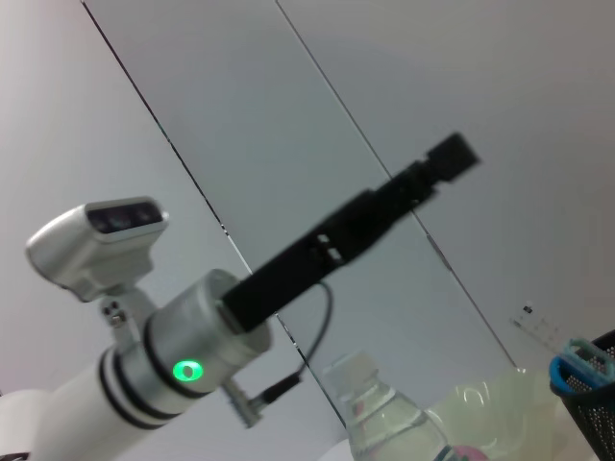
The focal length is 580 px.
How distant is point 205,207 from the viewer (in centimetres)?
98.4

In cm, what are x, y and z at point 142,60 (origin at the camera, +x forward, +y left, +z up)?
(95.9, 28.0, 28.1)

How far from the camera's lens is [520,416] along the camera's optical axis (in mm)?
553

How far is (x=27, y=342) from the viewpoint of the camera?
794mm

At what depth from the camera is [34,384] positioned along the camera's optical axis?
781mm

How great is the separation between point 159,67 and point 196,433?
1.852ft

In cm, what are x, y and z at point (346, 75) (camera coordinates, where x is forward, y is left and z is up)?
(65.0, -3.6, 17.4)

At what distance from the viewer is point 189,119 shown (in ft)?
3.047

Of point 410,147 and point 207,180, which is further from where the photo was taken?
point 207,180

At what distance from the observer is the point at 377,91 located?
627 mm

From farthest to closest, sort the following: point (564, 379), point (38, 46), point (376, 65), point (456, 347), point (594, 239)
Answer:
point (38, 46) → point (456, 347) → point (376, 65) → point (594, 239) → point (564, 379)

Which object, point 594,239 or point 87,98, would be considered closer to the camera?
point 594,239

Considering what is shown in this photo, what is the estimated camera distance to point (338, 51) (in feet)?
2.115

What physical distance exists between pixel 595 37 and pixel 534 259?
213mm

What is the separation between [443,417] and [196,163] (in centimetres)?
57.4

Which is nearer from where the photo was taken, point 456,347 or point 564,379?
point 564,379

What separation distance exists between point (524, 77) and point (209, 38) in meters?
0.463

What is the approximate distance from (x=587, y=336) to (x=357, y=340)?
347 mm

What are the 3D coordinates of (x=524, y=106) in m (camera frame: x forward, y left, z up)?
(0.516, -0.185, 0.111)

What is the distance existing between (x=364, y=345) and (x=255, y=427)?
22.3 centimetres

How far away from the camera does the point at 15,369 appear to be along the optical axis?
0.776 m

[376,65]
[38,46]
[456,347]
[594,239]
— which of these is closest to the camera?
[594,239]

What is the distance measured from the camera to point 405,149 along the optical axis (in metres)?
0.631
